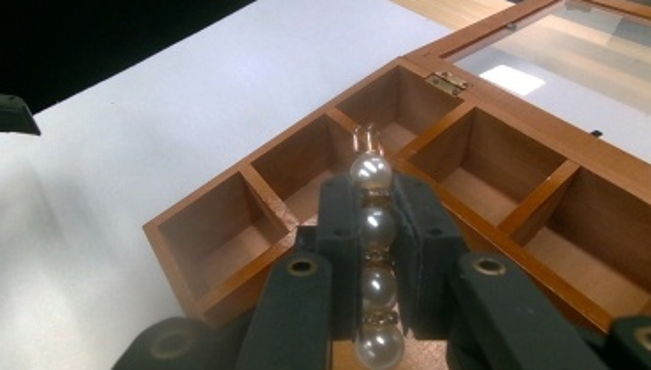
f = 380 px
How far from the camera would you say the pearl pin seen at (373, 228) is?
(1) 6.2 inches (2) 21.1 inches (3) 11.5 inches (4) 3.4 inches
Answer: (4) 3.4 inches
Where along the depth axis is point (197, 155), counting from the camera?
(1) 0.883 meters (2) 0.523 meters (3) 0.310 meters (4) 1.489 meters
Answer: (3) 0.310 meters
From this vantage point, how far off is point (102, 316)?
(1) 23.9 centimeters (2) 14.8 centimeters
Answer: (1) 23.9 centimeters
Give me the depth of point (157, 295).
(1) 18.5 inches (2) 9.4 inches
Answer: (2) 9.4 inches
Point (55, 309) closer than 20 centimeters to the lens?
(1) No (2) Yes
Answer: (1) No
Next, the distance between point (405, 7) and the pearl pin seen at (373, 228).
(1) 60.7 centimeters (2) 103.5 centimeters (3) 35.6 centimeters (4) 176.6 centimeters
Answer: (3) 35.6 centimeters
